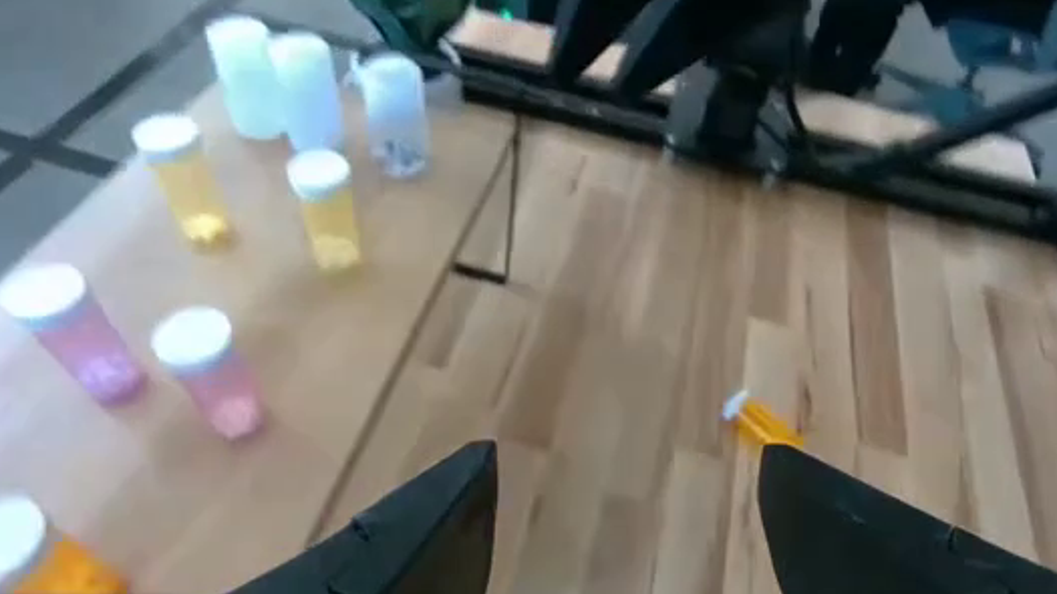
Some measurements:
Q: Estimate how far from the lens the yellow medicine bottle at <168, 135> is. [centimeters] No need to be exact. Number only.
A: 30
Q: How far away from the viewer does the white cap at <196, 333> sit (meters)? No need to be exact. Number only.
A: 0.23
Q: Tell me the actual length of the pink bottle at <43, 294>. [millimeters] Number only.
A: 64
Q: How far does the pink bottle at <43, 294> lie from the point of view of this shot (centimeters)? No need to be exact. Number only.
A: 24
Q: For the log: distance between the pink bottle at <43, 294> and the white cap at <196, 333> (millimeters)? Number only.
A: 59
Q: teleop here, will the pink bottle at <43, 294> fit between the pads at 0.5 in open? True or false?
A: false
